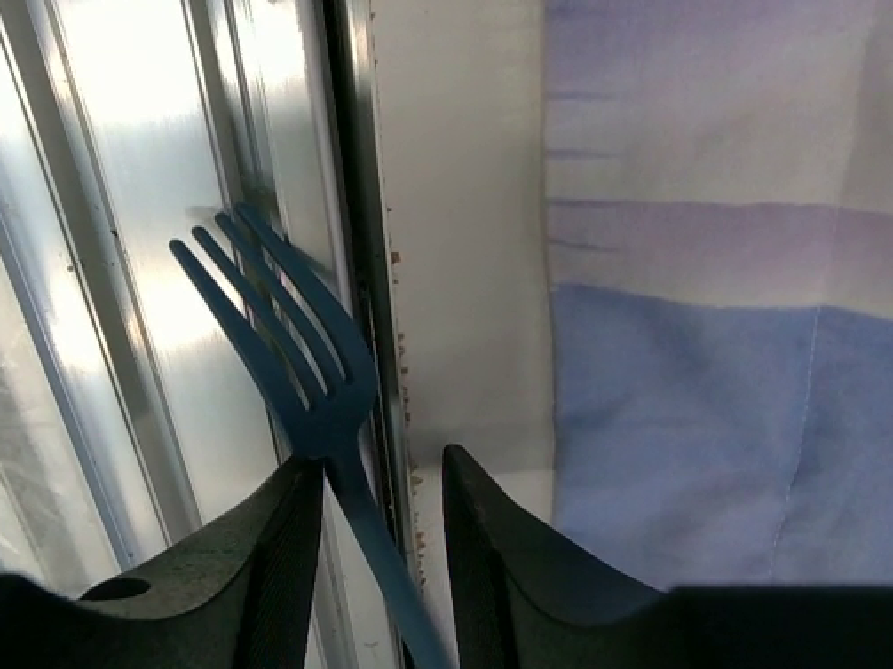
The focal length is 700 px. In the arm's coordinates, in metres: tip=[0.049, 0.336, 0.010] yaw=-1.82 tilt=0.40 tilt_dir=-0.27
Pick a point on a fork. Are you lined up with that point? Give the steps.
Fork: at (320, 401)
Going straight down, the gripper lands at: (378, 459)
Gap right in the image ≈ -0.012 m
Gap up in the image ≈ 0.019 m
Image right, in the arm's axes = (cos(yaw), sin(yaw)) = (cos(-1.82), sin(-1.82)) = (-0.247, -0.969)
Image up, in the arm's axes = (-sin(yaw), cos(yaw)) = (0.969, -0.247)
Move = gap right × image right + gap up × image up = -0.012 × (-0.247, -0.969) + 0.019 × (0.969, -0.247) = (0.021, 0.007) m
New position = tip + move = (0.049, 0.336) + (0.021, 0.007) = (0.070, 0.343) m
Length of the move = √(0.021² + 0.007²) = 0.022 m
Lined up (within 0.02 m)? 0.022 ≥ 0.02, so no
